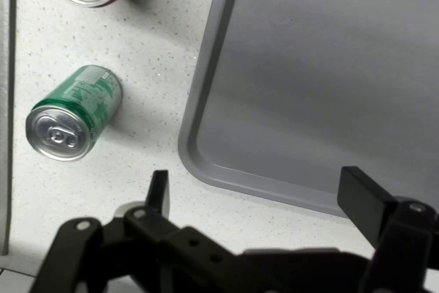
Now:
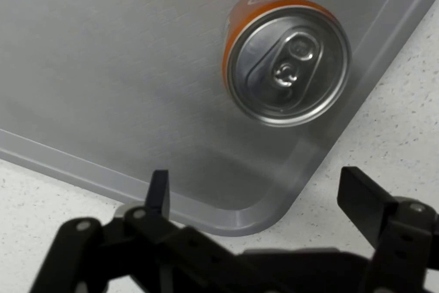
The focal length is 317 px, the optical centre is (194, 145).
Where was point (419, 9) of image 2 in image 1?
out of view
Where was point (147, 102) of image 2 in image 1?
[417, 154]
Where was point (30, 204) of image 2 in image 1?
[289, 232]
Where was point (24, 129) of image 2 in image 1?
[306, 181]
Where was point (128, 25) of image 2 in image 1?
[419, 105]
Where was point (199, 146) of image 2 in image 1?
out of view
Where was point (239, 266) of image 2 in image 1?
on the gripper
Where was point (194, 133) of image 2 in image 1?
out of view
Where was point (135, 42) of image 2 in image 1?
[421, 115]
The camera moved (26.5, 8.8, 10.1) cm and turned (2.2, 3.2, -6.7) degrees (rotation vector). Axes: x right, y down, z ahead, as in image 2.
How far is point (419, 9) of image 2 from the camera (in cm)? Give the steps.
Match in image 1: out of view, so can't triangulate
Estimated depth ≈ 20.0 cm
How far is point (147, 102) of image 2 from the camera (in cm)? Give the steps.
Match in image 1: (417, 154)
Lens distortion: small
Without the rotation = (417, 154) rotated by (-2.2, -3.2, 6.7) degrees = (389, 190)
Parallax in x = 389 − 147 = 242 px
Pixels from centre = 389 − 194 = 195 px
Depth = (focal length × move right − pixels from centre × move ahead) / parallax = (317 × 26.5 − 195 × 10.1) / 242 = (8400.5 − 1969.5) / 242 = 6431 / 242 = 26.6 cm
